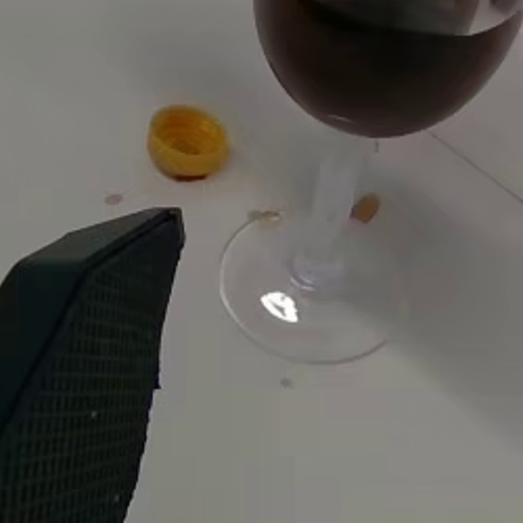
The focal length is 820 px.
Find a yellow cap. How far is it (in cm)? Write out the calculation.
Position in the image: (189, 143)
Endpoints: (147, 143), (226, 143)
Apparent size = 226 - 147 = 79 px
Real size ≈ 3.0 cm
Depth = focal length · real size / apparent size = 820 · 3.0 / 79 = 31.1 cm
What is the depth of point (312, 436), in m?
0.25
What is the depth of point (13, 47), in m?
0.34
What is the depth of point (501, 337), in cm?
29.2
